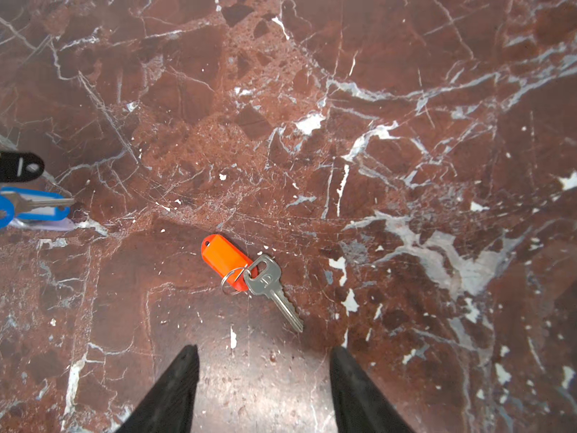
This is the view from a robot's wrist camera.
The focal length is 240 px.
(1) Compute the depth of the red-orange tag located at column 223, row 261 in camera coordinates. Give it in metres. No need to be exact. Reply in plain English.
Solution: 0.17 metres or so.
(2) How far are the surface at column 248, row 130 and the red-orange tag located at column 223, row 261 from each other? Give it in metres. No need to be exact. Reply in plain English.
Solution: Close to 0.10 metres.
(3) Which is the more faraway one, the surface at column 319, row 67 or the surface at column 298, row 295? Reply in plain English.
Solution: The surface at column 319, row 67 is more distant.
